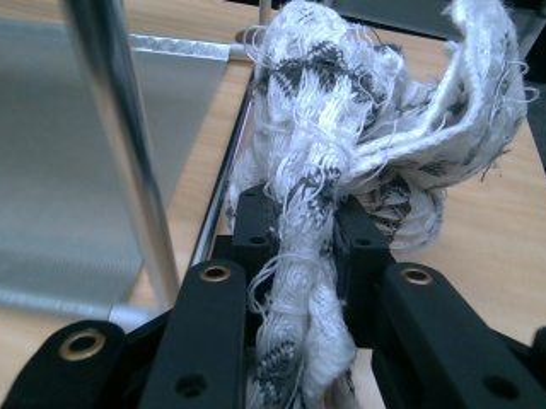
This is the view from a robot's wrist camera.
Input: Which object, the spot at <296, 276> or the spot at <118, 198>, has more distance to the camera? Format: JSON
Output: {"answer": "spot at <118, 198>"}
Input: What depth would a depth sensor at the camera report for the spot at <70, 132> (centimeters)? Format: JSON
Output: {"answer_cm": 25}
Input: How far does the camera sit from the spot at <313, 324> (centimeters)? Format: JSON
Output: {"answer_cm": 8}
Input: What's the depth of the spot at <333, 312> in this frame (centimeters)? Format: JSON
Output: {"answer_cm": 8}
Input: Please report the distance between the lens and the spot at <171, 34>. I need it in centimeters. Format: JSON
Output: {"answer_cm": 37}
Input: The spot at <70, 132> is how far from the spot at <313, 324> (centimeters)? Format: JSON
Output: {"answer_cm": 24}
Input: Depth to the spot at <38, 188>, please. I need it in centimeters. Format: JSON
Output: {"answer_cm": 21}
